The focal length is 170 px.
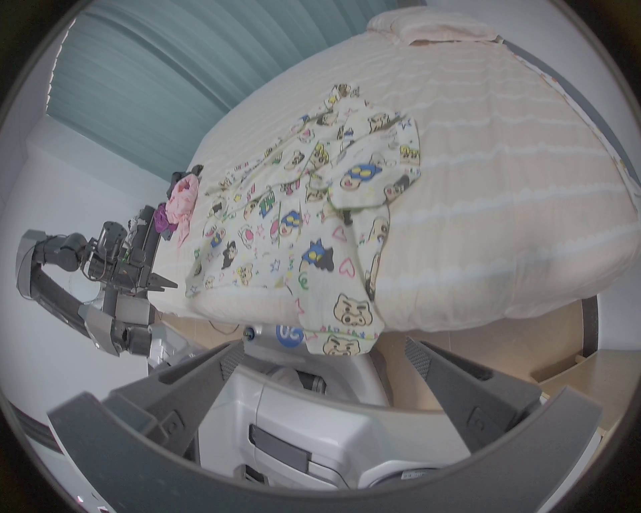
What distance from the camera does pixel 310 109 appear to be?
38.2cm

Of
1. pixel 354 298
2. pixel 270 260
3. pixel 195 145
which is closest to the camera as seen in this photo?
pixel 354 298

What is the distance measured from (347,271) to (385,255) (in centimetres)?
5.0

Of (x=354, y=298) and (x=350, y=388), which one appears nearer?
(x=354, y=298)

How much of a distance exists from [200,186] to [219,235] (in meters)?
0.472

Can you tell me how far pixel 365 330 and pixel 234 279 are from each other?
0.262m

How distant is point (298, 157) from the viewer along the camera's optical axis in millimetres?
327

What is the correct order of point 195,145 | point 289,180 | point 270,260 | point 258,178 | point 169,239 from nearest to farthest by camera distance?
point 270,260, point 289,180, point 258,178, point 169,239, point 195,145

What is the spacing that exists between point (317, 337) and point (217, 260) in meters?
0.305

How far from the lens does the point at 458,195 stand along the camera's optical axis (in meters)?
0.172

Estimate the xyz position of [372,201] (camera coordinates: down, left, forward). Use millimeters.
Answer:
(-71, -66, 211)

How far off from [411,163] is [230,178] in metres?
0.476

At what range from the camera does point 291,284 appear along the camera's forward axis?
9.21 inches

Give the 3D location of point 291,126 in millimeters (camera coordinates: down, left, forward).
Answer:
(-346, 79, 390)

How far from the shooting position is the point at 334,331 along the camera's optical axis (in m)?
0.207

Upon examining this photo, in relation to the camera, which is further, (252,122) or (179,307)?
(252,122)

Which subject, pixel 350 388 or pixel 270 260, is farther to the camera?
pixel 350 388

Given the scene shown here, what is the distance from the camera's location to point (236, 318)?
349 millimetres

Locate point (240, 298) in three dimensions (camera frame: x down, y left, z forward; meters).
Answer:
(0.080, 0.157, 0.314)

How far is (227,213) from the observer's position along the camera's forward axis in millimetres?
400

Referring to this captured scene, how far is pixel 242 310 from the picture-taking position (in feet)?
1.045

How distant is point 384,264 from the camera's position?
0.647ft

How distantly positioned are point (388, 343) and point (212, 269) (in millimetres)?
576
